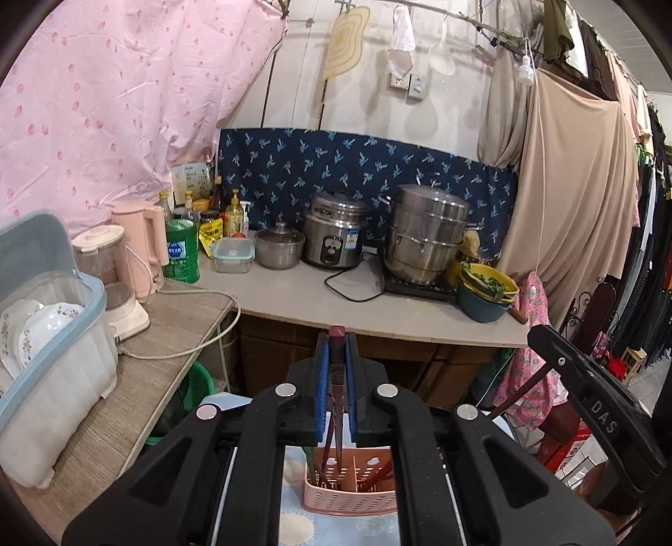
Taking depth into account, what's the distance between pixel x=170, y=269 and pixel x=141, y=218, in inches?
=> 8.1 inches or so.
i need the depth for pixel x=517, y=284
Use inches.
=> 41.4 inches.
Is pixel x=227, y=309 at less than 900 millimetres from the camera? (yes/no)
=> Yes.
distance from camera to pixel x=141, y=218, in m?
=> Looks like 0.496 metres.
